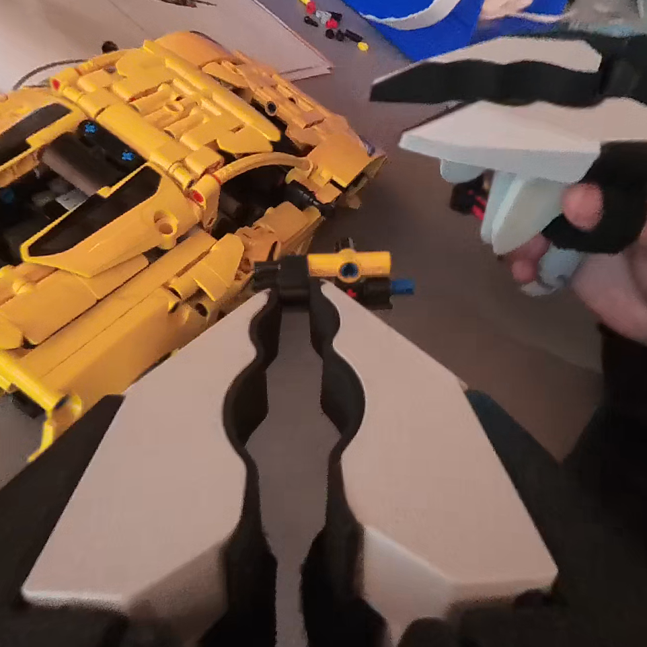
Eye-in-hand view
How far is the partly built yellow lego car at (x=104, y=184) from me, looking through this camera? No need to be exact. Roughly 172 mm
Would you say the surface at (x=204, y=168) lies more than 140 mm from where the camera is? Yes
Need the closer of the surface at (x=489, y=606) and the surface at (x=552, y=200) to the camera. The surface at (x=489, y=606)
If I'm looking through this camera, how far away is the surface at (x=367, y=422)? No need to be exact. Roughly 89 mm
